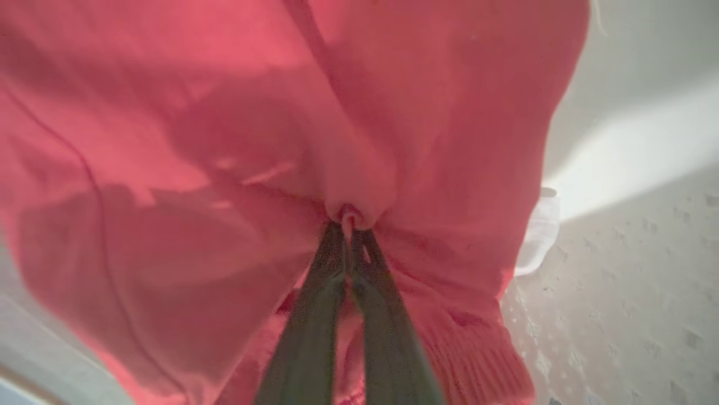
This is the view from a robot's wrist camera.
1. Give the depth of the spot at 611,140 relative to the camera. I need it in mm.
114 millimeters.
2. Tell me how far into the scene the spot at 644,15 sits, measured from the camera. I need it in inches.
3.6 inches.
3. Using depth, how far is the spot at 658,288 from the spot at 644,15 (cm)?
14.5 centimeters.
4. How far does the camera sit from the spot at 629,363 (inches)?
7.2 inches.
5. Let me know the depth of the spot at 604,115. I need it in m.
0.110 meters.
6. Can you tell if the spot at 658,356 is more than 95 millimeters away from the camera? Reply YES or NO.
YES.
